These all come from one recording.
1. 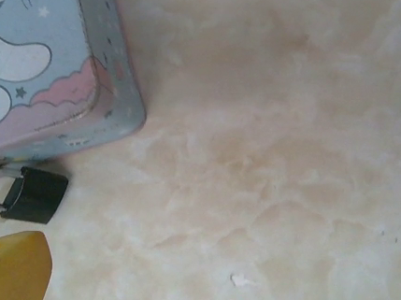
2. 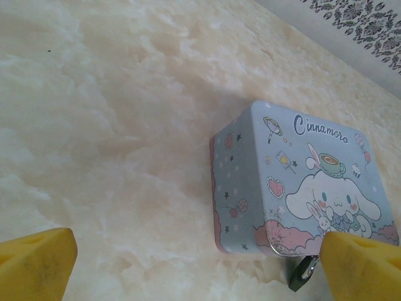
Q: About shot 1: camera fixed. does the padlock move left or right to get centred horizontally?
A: right
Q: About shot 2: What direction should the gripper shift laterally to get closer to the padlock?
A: right
